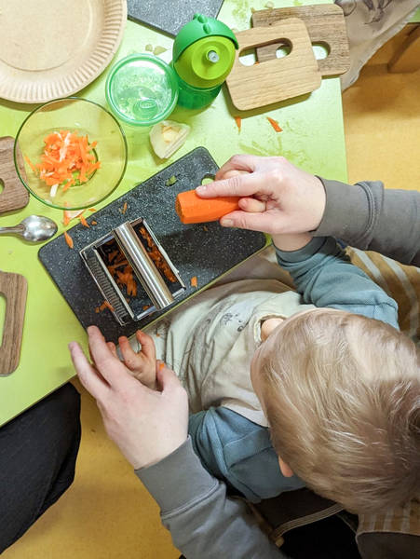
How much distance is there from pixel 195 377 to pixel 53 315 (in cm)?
28

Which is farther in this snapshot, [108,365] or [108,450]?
[108,450]

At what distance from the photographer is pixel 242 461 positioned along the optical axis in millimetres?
736

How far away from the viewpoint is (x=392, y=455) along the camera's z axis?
53cm

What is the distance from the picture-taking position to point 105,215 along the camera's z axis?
2.49ft

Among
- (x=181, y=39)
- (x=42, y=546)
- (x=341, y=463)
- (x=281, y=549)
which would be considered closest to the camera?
(x=341, y=463)

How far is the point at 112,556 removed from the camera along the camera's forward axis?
3.99 ft

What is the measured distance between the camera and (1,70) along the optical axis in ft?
2.37

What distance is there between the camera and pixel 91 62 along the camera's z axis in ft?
2.41

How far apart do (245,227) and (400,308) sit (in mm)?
365

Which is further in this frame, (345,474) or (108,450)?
(108,450)

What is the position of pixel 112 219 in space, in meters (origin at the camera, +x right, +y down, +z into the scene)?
(-0.16, -0.10, 0.76)

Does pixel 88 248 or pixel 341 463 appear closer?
pixel 341 463

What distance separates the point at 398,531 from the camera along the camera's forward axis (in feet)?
2.18

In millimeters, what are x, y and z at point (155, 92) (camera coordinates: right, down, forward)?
(-86, -293, 749)

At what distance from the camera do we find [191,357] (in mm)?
876

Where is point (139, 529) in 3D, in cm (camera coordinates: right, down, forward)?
(-18, 65, 124)

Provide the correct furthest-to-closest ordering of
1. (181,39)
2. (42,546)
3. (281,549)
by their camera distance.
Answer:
(42,546) → (281,549) → (181,39)

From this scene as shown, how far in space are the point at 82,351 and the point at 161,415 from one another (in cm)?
15

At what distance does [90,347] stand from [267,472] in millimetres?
327

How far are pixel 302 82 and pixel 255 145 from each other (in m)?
0.12

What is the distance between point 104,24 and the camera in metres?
0.74

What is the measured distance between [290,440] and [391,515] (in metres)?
0.24
